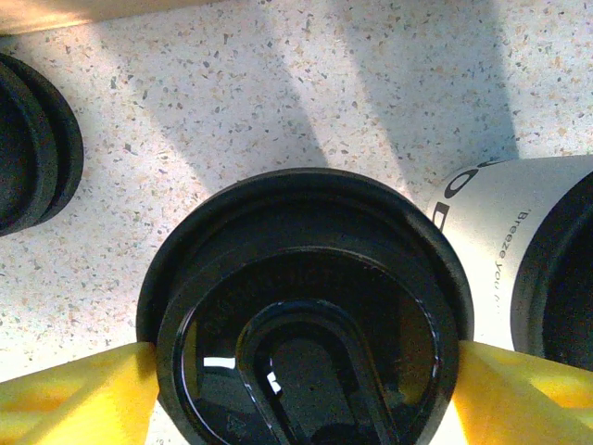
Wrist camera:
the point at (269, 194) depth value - 8.4 centimeters
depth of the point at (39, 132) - 15.9 centimeters
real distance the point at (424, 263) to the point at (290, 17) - 14.8 centimeters
